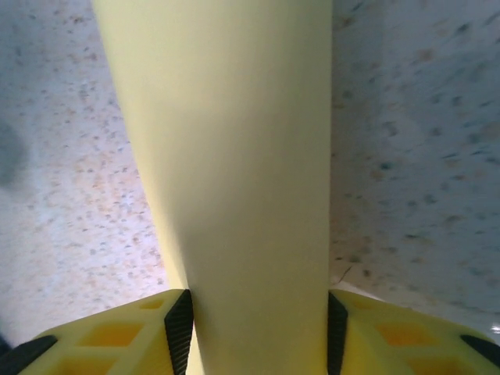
The gap between the jaw tips and the smooth pale-yellow paper at pixel x=223, y=83 is about 6 cm.
